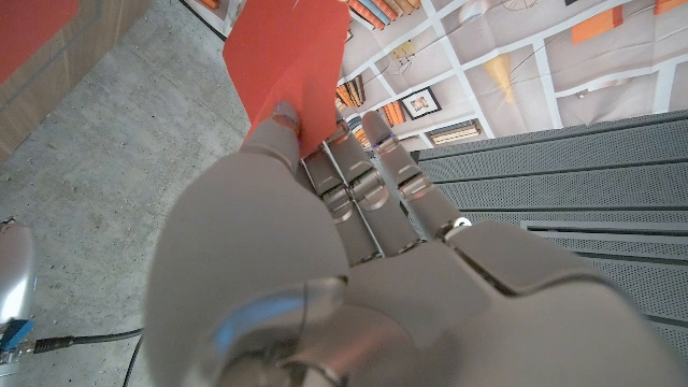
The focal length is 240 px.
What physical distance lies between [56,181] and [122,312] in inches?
13.22

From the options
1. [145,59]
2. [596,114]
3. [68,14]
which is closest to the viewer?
[68,14]

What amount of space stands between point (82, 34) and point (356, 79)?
0.618 metres

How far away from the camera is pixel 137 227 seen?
2.179ft

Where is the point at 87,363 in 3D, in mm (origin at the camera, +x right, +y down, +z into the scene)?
(-620, 373, 592)

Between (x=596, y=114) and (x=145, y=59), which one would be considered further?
(x=145, y=59)

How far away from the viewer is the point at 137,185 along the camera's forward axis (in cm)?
66.7

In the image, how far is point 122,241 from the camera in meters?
0.642

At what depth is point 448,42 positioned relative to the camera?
561mm

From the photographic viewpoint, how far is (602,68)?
1.621 ft

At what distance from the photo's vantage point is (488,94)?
634mm

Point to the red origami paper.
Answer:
(286, 54)

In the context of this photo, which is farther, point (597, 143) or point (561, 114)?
point (597, 143)

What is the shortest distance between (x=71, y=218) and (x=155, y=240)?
0.175m

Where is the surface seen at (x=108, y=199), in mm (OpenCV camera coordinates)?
(-603, -1, 625)

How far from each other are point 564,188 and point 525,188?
0.155m

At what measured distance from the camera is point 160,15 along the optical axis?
0.719 metres

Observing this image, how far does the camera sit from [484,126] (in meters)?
0.731
